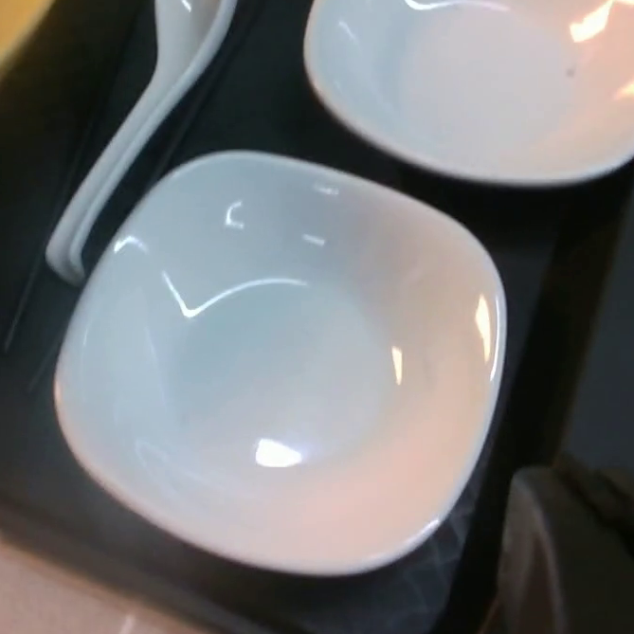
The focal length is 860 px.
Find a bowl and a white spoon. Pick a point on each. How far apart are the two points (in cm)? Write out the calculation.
Bowl: pixel (280, 365), depth: about 29.4 cm
White spoon: pixel (184, 54), depth: about 33.8 cm
Difference across the image: about 12.5 cm
Depth difference = 33.8 - 29.4 = 4.4 cm
Distance = sqrt(difference across the image^2 + depth difference^2) = sqrt(12.5^2 + 4.4^2) = 13.3 cm
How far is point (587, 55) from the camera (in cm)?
33.9
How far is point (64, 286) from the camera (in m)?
0.308
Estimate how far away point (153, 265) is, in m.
0.287
